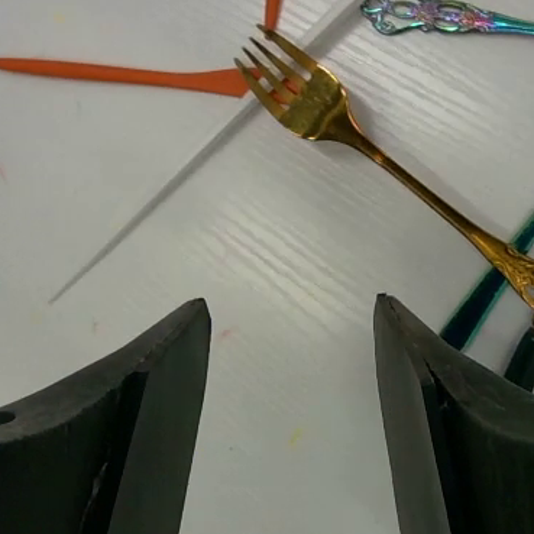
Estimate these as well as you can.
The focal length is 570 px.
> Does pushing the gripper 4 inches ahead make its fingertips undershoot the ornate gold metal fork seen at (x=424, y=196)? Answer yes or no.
no
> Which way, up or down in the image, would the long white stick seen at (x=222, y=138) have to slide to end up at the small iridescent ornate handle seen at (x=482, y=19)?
up
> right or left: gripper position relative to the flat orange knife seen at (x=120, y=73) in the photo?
right
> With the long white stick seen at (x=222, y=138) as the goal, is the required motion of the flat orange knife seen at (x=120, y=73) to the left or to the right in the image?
right
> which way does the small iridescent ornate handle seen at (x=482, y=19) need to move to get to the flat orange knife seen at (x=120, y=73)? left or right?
left
